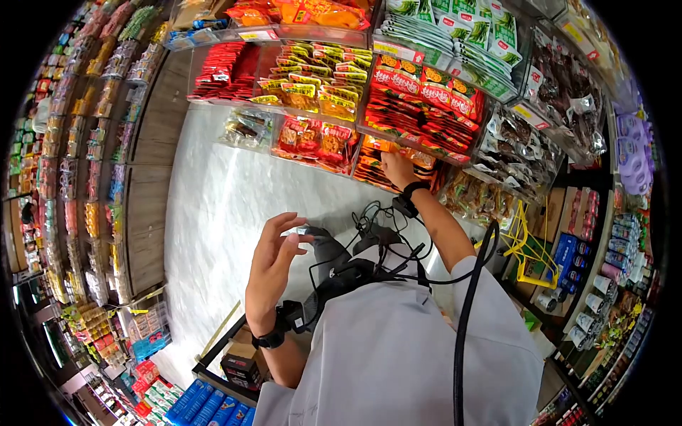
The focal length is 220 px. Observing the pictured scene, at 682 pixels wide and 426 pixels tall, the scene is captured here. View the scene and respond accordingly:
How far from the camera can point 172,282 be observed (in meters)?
1.847

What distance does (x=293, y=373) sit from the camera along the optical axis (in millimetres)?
326

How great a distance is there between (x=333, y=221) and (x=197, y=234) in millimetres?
1204

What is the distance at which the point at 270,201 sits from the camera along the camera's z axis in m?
1.508

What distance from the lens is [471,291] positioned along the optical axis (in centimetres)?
10.3

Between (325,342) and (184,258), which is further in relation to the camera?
(184,258)

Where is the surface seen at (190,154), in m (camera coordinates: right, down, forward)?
(-1.252, -0.570, 1.537)

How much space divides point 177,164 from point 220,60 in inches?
58.21

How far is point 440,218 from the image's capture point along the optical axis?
412 millimetres

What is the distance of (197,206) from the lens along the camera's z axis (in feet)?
5.060

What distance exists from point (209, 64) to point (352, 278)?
82.2 centimetres

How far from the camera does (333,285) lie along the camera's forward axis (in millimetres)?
445

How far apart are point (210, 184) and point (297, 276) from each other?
3.530 feet

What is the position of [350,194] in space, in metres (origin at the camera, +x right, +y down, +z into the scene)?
(0.101, -0.167, 1.373)

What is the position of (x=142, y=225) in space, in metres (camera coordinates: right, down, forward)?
(-1.658, 0.039, 1.338)

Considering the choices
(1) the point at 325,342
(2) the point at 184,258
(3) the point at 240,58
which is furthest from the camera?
(2) the point at 184,258

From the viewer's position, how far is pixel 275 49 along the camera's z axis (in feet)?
1.610

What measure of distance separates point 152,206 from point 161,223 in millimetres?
326

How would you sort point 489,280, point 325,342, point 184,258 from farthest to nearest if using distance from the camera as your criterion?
point 184,258
point 325,342
point 489,280

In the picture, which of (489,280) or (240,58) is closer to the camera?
(489,280)

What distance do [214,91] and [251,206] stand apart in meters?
1.034

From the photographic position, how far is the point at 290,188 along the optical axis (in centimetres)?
144.1
